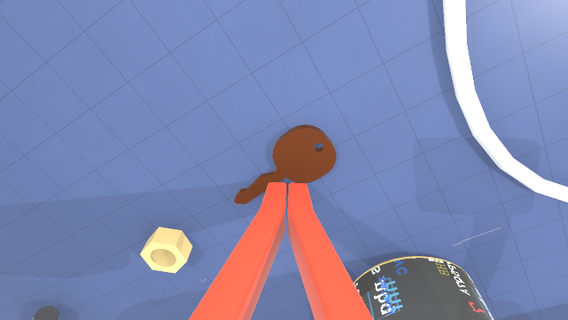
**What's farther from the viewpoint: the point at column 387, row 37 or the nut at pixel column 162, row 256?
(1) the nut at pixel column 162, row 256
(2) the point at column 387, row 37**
1

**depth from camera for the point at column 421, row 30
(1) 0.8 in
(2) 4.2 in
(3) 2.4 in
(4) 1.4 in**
2

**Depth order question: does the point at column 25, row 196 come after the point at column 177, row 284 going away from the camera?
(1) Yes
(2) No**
2

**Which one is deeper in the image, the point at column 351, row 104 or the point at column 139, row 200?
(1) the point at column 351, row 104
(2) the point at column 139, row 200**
2

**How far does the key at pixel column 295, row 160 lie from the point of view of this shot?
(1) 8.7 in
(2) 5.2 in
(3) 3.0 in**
2

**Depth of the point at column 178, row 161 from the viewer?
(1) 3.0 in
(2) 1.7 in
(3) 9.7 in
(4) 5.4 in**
4

